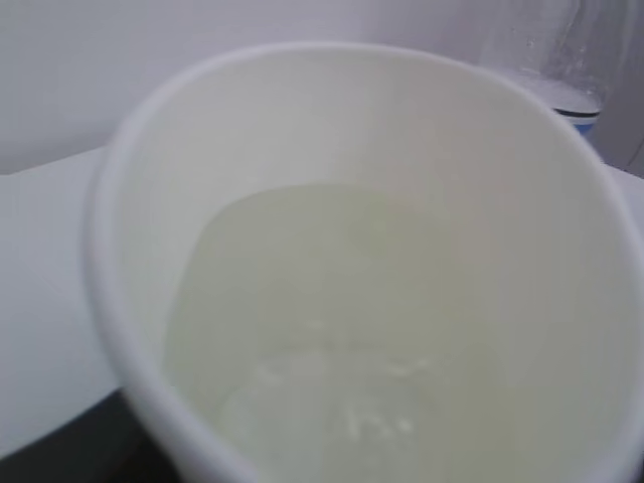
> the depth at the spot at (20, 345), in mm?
about 217 mm
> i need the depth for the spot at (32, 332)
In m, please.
about 0.224 m
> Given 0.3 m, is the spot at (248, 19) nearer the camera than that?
no
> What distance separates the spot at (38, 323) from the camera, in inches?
about 9.0 in
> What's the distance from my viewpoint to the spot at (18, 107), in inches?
about 12.3 in
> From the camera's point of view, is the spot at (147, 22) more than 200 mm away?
yes
